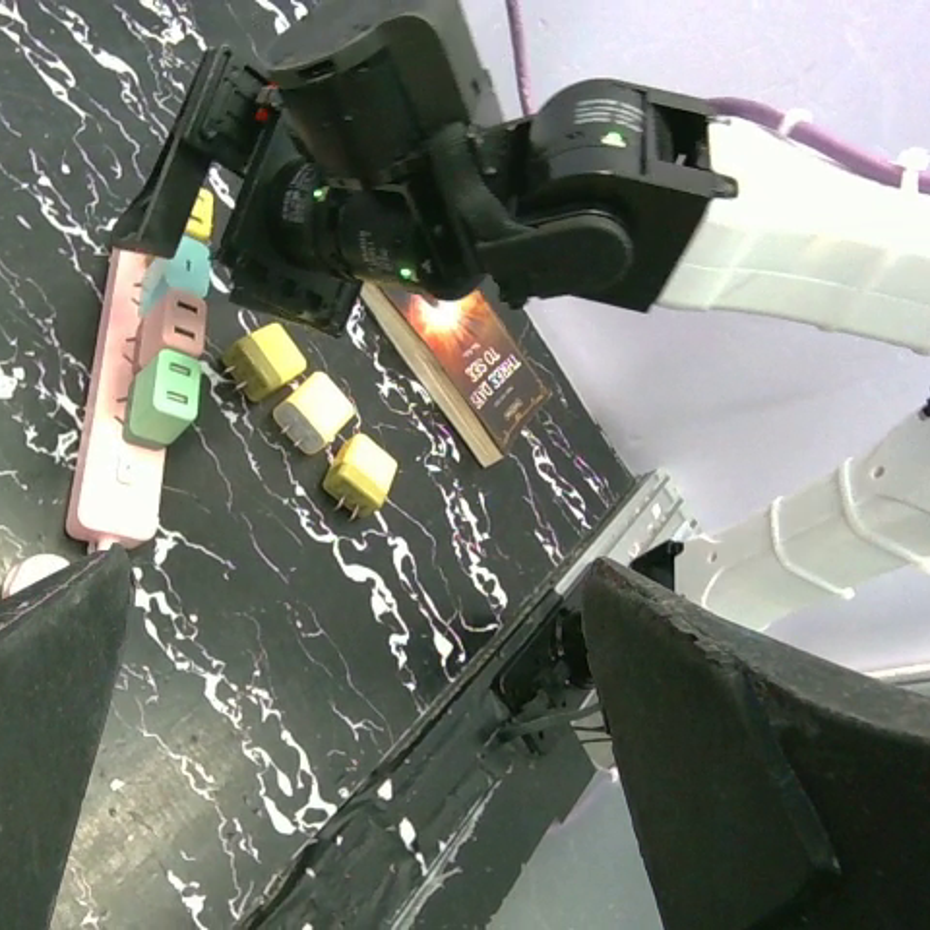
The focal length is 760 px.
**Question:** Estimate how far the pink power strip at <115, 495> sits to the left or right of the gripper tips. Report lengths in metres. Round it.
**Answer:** Close to 0.13 metres to the left.

